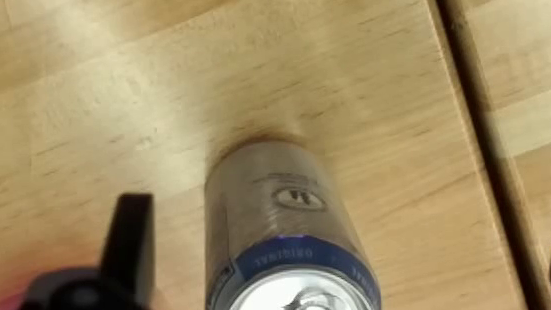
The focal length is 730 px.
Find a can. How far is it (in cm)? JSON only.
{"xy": [294, 293], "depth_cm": 25.8}
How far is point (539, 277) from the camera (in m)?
0.388
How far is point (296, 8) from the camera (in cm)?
34.2
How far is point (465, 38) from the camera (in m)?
0.353
